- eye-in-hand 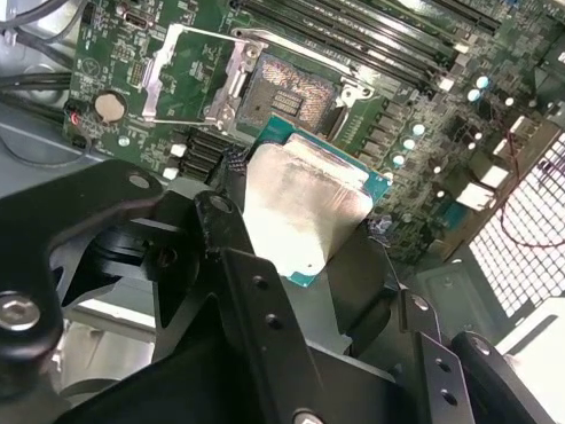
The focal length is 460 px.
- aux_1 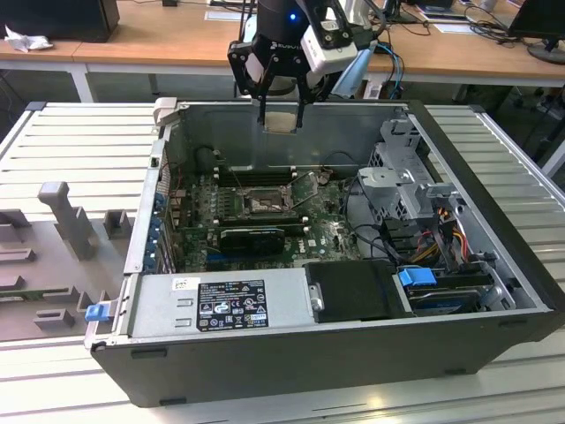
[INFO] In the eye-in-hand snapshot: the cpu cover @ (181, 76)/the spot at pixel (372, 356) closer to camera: spot at pixel (372, 356)
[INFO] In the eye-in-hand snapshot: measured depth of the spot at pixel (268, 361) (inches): 3
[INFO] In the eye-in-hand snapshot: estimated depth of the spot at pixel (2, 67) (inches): 13
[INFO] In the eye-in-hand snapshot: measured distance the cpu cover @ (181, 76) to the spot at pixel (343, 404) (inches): 11
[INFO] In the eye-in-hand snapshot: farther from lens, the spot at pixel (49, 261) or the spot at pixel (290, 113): spot at pixel (290, 113)
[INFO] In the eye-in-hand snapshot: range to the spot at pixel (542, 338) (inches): 10
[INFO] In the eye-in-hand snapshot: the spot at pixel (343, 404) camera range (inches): 3
